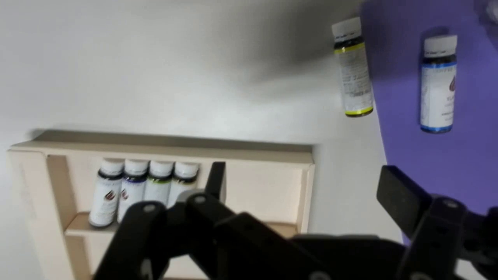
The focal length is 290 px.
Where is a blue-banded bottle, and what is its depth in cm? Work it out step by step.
Location: (438, 95)
Endpoints: (435, 133), (441, 35)
Size in pixels = √((441 - 435)² + (133 - 35)²) = 98 px
Actual size ≈ 7.9 cm
Depth = focal length × actual size / size in pixels = 290 × 7.9 / 98 = 23.4 cm
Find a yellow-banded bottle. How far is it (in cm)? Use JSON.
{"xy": [355, 79], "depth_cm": 23.5}
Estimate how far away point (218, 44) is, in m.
0.25
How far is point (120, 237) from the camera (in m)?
0.09
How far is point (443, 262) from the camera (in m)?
0.08
